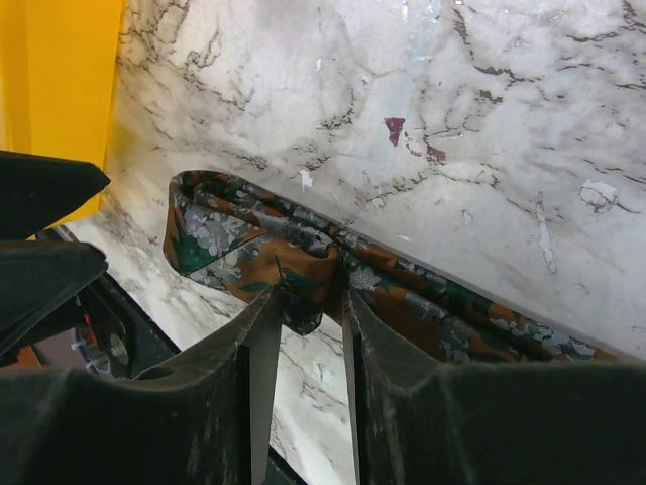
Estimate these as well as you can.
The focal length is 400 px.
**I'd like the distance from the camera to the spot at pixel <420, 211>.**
Roughly 135 mm

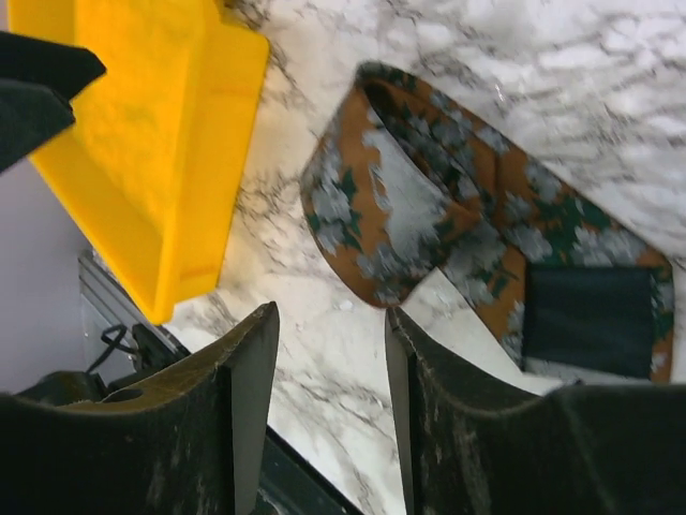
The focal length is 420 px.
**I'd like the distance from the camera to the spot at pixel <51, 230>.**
Roughly 585 mm

